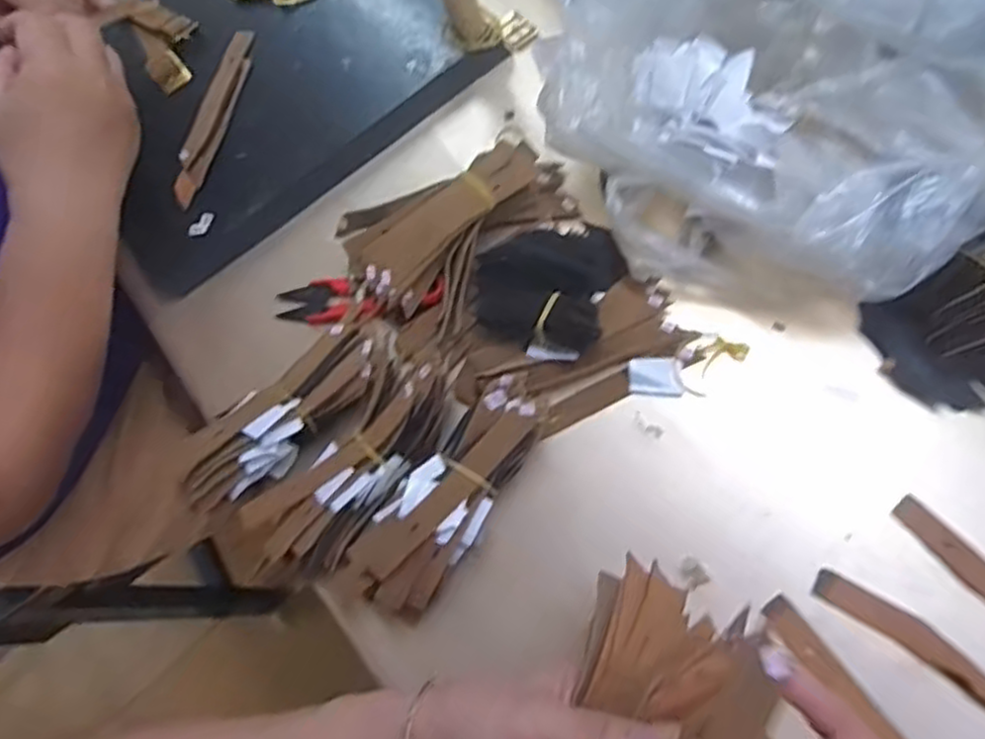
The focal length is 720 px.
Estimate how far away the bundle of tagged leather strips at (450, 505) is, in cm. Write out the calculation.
Edge pixels: (520, 398), (371, 603)
Physical size ≈ 14.6 cm
Size in the image = √((520 − 371)² + (603 − 398)²) = 253 px
Distance from the camera = focal length × physical size / size in the image = 720 × 14.6 / 253 = 41.5 cm
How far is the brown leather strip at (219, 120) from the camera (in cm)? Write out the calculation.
Edge pixels: (252, 31), (177, 203)
Physical size ≈ 13.9 cm
Size in the image = √((252 − 177)² + (203 − 31)²) = 188 px
Distance from the camera = focal length × physical size / size in the image = 720 × 13.9 / 188 = 53.2 cm
